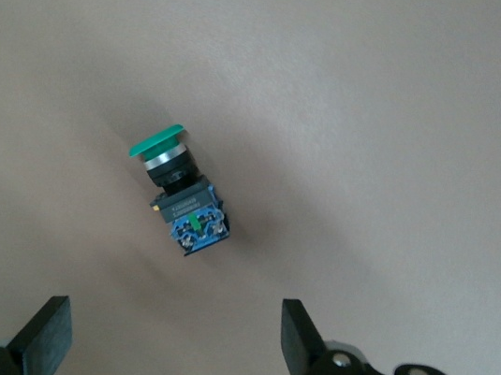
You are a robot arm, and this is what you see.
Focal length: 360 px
Which way, and how far, should the hand shift sideways to be centered on the green cap? Answer in cm.
Answer:
Left 1.4 cm.
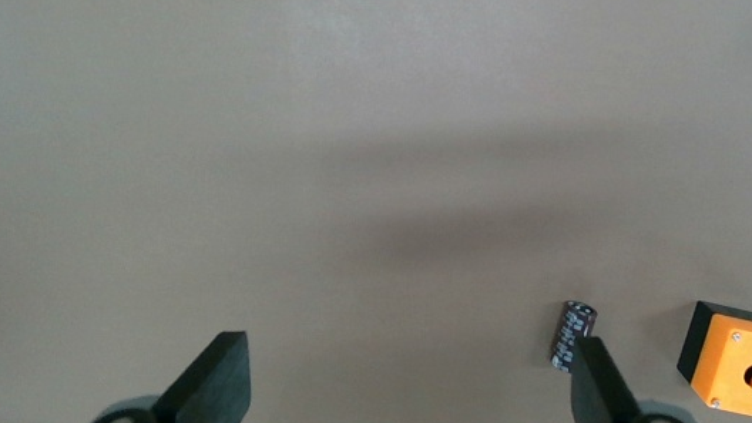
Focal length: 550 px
Which way, and how far, should the hand shift sideways to be centered on the orange box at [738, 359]? Answer in cm.
Answer:
Right 27.2 cm.
